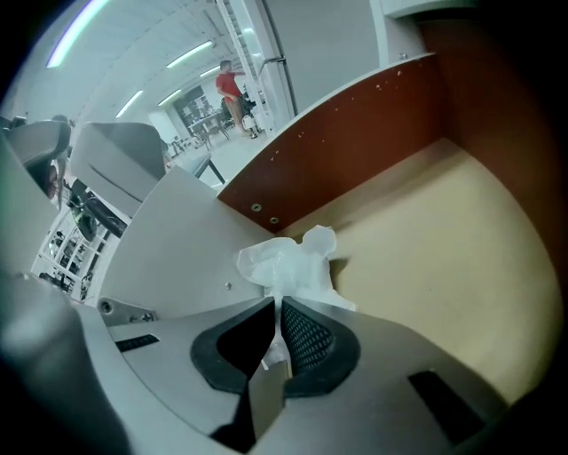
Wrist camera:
### Distance of the surface at (x=307, y=313) from the lens? No need to be exact.
About 0.08 m.

### camera to the surface at (x=303, y=339) distance pls
No need to be exact.
About 0.07 m.

### Depth reading at the surface at (x=296, y=330)? No need to be exact.
About 0.08 m.

